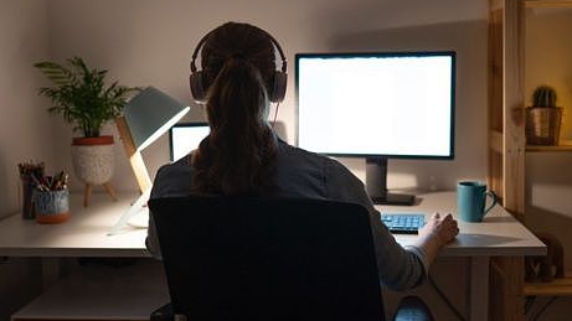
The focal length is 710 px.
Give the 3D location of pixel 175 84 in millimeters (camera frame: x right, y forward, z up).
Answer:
(-389, 2533, 267)

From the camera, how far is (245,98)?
134 cm

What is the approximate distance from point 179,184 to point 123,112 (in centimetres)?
79

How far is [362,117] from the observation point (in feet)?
7.47

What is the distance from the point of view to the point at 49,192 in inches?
84.2

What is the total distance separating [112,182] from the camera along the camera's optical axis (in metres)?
2.60

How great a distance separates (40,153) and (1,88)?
0.33m

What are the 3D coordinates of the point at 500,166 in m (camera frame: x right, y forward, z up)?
(0.73, 2.39, -0.02)

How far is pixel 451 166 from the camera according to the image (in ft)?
8.07

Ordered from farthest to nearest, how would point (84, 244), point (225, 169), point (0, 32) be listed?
1. point (0, 32)
2. point (84, 244)
3. point (225, 169)

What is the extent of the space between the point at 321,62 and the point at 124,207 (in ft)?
2.63

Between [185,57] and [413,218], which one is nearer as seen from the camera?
[413,218]

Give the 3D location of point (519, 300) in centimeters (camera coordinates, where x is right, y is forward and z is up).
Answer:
(68, 207, -41)

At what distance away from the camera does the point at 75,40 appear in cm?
256

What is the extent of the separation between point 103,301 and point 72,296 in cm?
11

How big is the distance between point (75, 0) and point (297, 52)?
0.81 meters

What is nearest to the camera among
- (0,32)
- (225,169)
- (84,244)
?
(225,169)

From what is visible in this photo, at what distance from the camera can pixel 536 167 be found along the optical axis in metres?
2.42

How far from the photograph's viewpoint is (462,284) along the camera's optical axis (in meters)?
2.55

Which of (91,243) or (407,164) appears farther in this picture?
(407,164)

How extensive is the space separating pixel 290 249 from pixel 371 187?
43.1 inches

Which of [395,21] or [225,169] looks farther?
[395,21]

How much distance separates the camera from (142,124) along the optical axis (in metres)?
2.06
